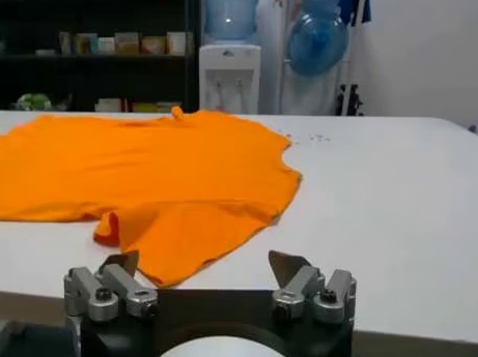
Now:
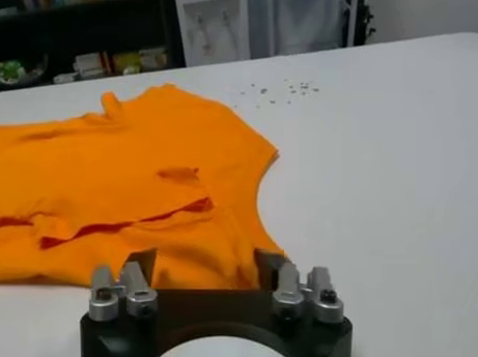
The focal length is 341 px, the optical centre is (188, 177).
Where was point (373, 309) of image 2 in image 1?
[376, 249]
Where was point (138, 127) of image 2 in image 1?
[196, 147]
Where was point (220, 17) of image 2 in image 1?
[235, 84]
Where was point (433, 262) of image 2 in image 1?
[411, 232]
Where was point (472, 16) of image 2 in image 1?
[443, 115]
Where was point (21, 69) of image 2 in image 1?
[48, 102]
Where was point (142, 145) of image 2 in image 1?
[202, 158]
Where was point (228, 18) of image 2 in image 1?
[242, 86]
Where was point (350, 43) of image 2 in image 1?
hidden
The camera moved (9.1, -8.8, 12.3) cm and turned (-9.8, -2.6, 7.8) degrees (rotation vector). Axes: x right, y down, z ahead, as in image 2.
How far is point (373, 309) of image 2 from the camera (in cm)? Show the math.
Same point in image 1: (376, 249)
Lens distortion: small
Without the rotation = (376, 249) rotated by (9.8, 2.6, -7.8) degrees = (398, 164)
Disparity in y = 164 - 309 = -145 px
Pixels from centre = 164 - 177 = -13 px
Depth = (focal length · move down - pixels from centre · move ahead) / disparity = (341 · (-8.8) - (-13) · 12.3) / (-145) = (-3000.8 - (-159.9)) / (-145) = -2840.9 / (-145) = 19.6 cm
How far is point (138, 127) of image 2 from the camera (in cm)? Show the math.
Same point in image 1: (196, 147)
Lens distortion: small
Without the rotation = (196, 147) rotated by (9.8, 2.6, -7.8) degrees = (204, 85)
Disparity in x = 204 - 138 = 66 px
Pixels from centre = 204 - 188 = 16 px
Depth = (focal length · move right - pixels from centre · move ahead) / disparity = (341 · 9.1 - 16 · 12.3) / 66 = (3103.1 - 196.8) / 66 = 2906.3 / 66 = 44.0 cm
